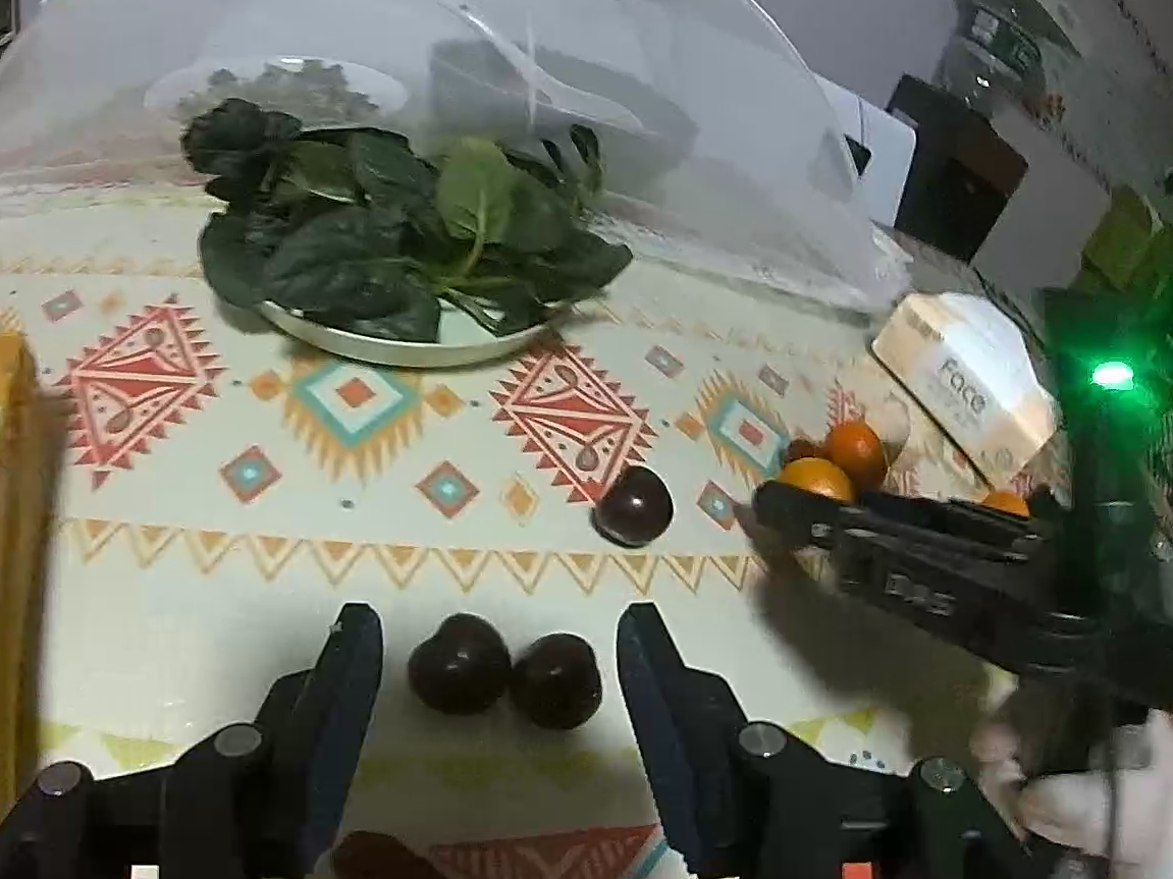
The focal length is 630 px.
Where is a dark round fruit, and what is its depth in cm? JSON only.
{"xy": [464, 668], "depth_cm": 16.0}
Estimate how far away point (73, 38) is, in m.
0.260
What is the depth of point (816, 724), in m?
0.192
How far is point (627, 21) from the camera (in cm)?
34.8
